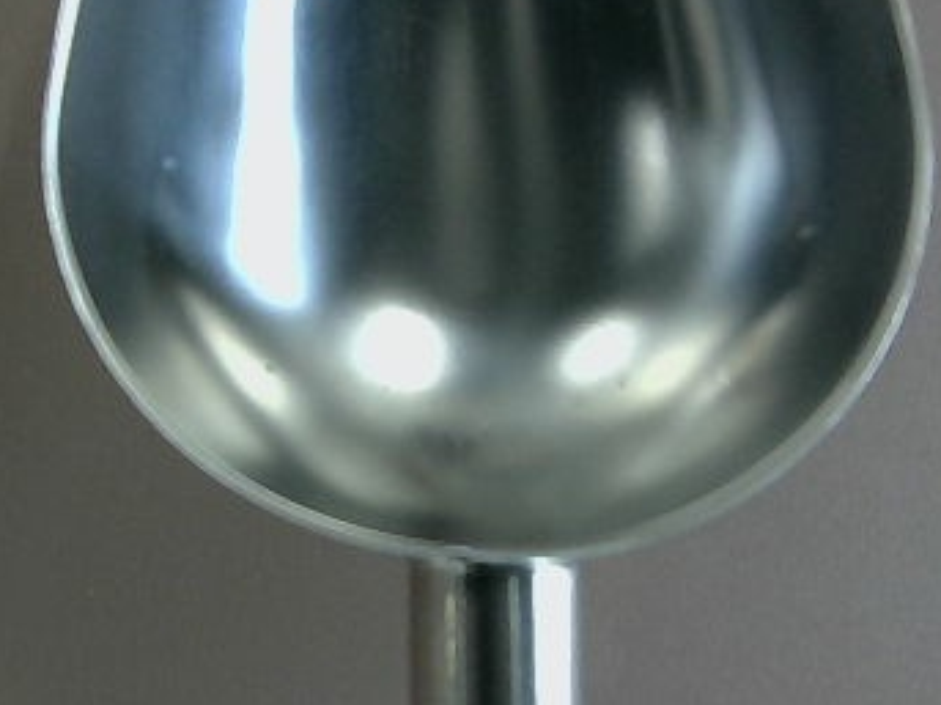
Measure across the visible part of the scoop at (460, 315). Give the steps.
Physical size: about 9.6 cm
Edge pixels: (80, 315), (898, 315)
Size in the image = 898 - 80 = 818 px
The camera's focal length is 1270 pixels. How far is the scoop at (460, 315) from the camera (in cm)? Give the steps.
Depth = focal length * physical size / size in the image = 1270 * 9.6 / 818 = 14.9 cm
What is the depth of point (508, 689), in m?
0.118
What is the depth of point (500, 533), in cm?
12.2
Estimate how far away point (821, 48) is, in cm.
16.0
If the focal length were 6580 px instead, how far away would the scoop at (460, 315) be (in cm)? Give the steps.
Depth = focal length * physical size / size in the image = 6580 * 9.6 / 818 = 77.2 cm
